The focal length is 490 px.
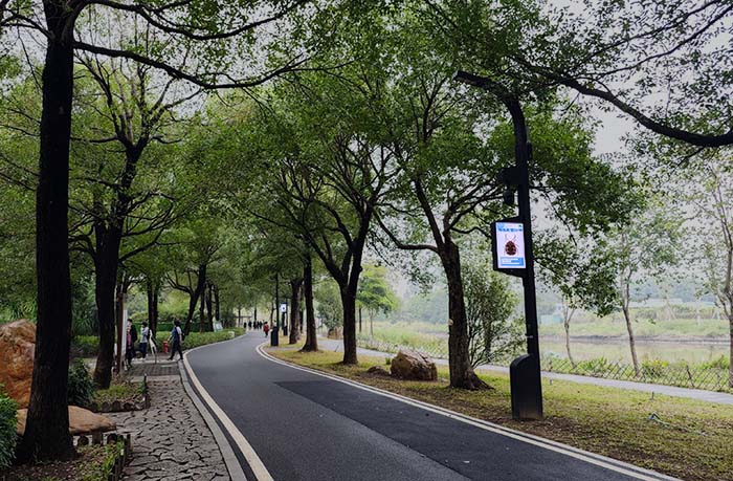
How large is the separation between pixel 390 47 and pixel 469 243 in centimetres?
803

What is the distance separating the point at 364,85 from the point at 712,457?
12.3m

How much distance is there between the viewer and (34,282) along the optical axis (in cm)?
1994

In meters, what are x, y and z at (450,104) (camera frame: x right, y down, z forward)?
(2.33, -3.76, 13.62)

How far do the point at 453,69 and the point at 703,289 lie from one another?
15803 millimetres

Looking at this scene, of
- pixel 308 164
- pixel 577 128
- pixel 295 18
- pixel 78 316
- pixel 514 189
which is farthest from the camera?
pixel 78 316

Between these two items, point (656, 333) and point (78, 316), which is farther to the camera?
point (656, 333)

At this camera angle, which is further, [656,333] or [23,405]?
[656,333]

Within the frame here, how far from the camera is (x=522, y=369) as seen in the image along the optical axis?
8.56m

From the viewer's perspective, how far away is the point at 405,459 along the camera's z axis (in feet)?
20.1

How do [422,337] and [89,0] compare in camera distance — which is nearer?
[89,0]

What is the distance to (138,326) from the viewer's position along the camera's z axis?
162 feet

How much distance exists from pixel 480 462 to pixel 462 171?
286 inches

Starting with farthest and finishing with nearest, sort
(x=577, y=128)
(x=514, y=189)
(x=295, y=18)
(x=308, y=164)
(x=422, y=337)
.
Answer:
(x=422, y=337) → (x=308, y=164) → (x=577, y=128) → (x=514, y=189) → (x=295, y=18)

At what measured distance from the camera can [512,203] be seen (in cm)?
948

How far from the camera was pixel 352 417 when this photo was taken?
347 inches

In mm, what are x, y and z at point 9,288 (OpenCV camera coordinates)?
(-14460, 1953, 19969)

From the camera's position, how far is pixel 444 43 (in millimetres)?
9227

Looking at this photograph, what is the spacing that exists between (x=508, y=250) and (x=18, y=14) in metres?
8.17

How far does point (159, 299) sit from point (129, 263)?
33391 mm

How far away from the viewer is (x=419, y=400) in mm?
10812

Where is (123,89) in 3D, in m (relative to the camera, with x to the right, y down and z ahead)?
(-6.54, -4.05, 13.23)

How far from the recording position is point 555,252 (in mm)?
11898
